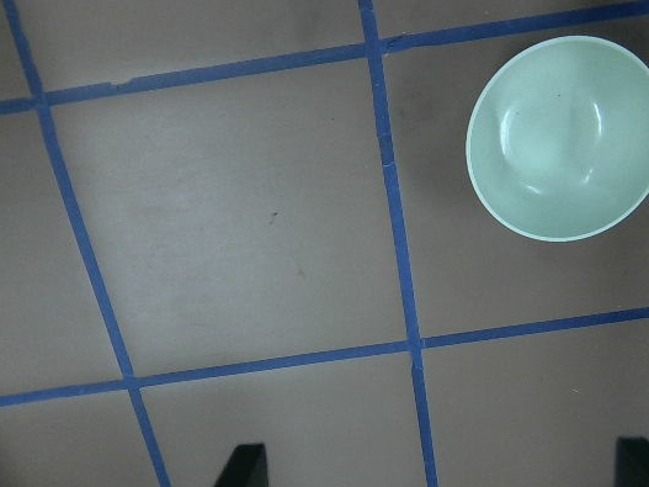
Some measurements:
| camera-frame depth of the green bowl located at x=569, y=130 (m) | 0.423 |
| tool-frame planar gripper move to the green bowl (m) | 0.114 right, 0.117 up |
